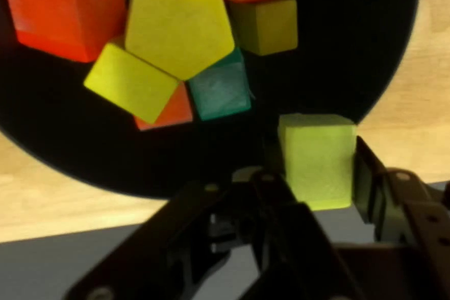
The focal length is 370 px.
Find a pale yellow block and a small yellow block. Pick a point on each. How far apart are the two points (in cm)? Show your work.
Pale yellow block: pixel (318, 153), depth: about 15.2 cm
Small yellow block: pixel (128, 82), depth: about 13.3 cm
Offset across the image: about 7.6 cm
Depth offset = 15.2 - 13.3 = 1.9 cm
Total distance = sqrt(offset across the image^2 + depth offset^2) = sqrt(7.6^2 + 1.9^2) = 7.8 cm
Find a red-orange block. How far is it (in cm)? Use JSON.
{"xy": [68, 5], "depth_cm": 13.8}
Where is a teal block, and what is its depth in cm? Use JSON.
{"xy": [224, 90], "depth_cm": 17.6}
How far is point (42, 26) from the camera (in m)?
0.143
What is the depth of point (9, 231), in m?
0.276
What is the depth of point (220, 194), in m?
0.115
